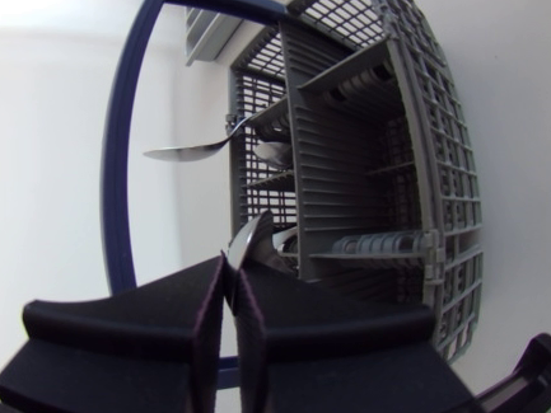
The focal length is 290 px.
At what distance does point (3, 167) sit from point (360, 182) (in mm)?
721

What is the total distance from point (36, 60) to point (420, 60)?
0.918 meters

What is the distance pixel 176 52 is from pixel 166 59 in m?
0.057

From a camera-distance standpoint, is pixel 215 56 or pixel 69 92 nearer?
pixel 215 56

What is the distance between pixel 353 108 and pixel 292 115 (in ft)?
0.156

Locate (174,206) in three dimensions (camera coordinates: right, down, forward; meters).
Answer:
(-0.247, 0.002, 0.683)

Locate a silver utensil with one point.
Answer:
(247, 244)

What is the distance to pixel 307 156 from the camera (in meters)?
0.166

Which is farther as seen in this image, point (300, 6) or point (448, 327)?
point (300, 6)

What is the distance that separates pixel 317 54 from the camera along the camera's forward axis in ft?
0.595

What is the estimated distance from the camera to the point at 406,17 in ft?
0.427

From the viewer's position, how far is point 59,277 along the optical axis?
47.1 cm

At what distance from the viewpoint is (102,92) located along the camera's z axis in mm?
646

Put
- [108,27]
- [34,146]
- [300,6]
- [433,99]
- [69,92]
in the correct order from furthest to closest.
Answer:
[108,27] → [69,92] → [34,146] → [300,6] → [433,99]

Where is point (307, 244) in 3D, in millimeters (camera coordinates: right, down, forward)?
(18, 21, 160)

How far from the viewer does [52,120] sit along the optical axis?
21.32 inches

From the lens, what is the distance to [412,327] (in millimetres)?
40

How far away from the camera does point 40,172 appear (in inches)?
19.60
